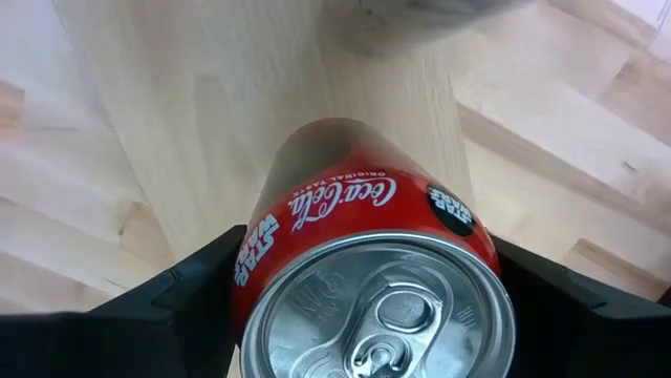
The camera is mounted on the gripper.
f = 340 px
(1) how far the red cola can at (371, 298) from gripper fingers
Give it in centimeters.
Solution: approx. 4.4 centimeters
